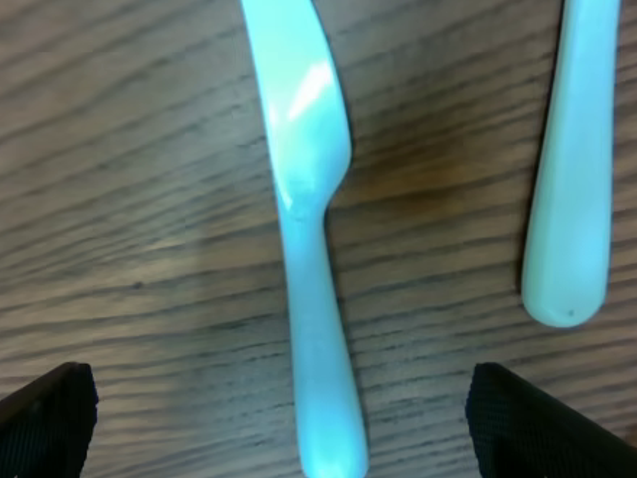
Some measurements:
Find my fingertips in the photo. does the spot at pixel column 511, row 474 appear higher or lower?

lower

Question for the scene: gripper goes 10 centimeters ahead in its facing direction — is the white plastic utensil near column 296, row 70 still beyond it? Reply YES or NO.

NO

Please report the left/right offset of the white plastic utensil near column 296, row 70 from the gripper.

right by 0.6 centimeters

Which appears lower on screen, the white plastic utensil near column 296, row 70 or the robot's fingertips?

the robot's fingertips

